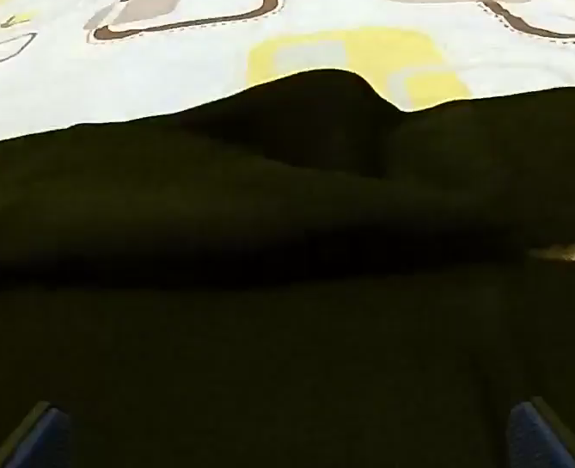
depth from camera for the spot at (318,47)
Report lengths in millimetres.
487 millimetres.
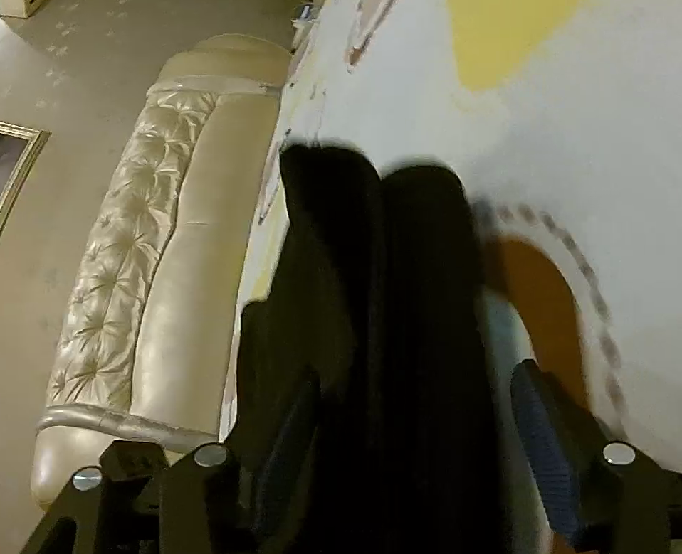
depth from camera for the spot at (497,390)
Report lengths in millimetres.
131 millimetres.
